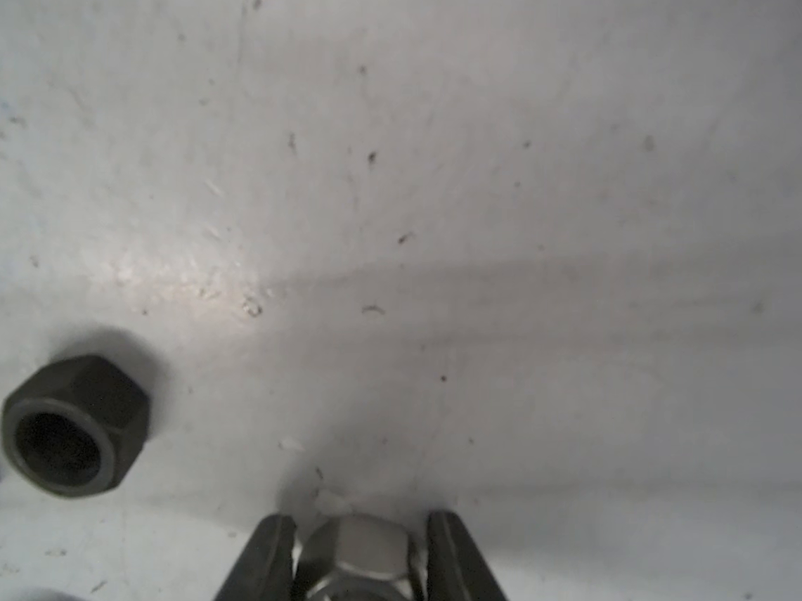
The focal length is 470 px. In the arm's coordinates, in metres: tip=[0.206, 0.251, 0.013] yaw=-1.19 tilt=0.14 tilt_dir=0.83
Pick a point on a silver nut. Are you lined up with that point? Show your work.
Silver nut: at (360, 593)
Where the gripper would land: (363, 540)
Gap right in the picture ≈ 0.000 m
Gap up in the picture ≈ -0.004 m
Picture right, in the arm's axes = (cos(yaw), sin(yaw)) = (cos(-1.19), sin(-1.19)) = (0.372, -0.928)
Picture up, in the arm's axes = (-sin(yaw), cos(yaw)) = (0.928, 0.372)
Move = gap right × picture right + gap up × picture up = 0.000 × (0.372, -0.928) + (-0.004) × (0.928, 0.372) = (-0.004, -0.001) m
New position = tip + move = (0.206, 0.251) + (-0.004, -0.001) = (0.202, 0.250) m
Length of the move = √((-0.004)² + (-0.001)²) = 0.004 m
Lined up (within 0.02 m)? 0.004 < 0.02, so yes
